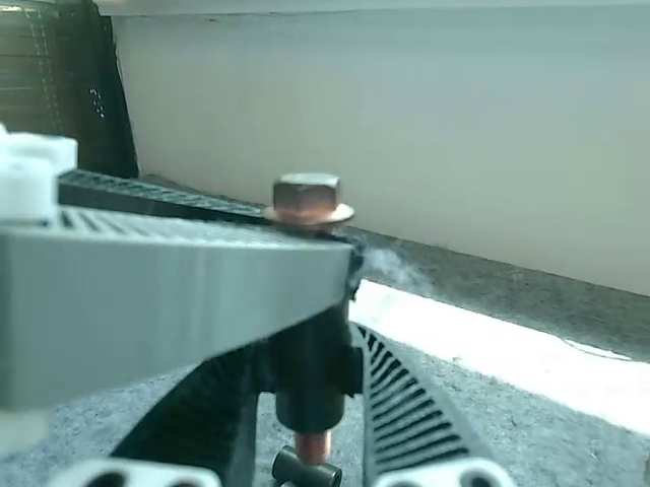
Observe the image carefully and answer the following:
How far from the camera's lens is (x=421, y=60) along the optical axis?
0.460m

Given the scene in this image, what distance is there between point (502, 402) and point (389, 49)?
1.163 ft

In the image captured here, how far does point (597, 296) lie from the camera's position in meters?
0.424

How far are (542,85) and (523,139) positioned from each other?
4.9 cm

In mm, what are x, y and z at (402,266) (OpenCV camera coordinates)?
(69, 23, 481)

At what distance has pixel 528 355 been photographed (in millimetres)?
349

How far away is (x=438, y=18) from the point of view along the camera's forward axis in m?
0.438

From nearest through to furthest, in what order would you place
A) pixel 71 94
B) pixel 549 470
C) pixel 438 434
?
pixel 438 434 < pixel 549 470 < pixel 71 94

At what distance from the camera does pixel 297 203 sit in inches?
3.91

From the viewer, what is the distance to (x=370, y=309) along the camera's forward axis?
40.5cm

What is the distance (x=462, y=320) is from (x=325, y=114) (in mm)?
293

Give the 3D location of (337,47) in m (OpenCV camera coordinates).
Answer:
(0.001, -0.217, 0.504)

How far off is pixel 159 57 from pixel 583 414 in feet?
2.186

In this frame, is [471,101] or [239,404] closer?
[239,404]

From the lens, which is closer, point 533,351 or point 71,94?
point 533,351

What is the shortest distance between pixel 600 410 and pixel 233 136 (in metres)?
0.530

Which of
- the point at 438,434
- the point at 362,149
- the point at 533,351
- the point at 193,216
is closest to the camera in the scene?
the point at 438,434

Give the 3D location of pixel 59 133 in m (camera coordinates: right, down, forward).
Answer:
(-0.410, -0.164, 0.680)

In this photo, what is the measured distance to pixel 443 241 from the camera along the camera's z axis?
51.9 centimetres

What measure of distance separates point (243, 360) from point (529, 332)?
0.325m

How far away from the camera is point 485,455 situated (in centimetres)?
7.9

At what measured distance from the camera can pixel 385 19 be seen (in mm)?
466

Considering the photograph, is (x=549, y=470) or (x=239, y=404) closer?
(x=239, y=404)
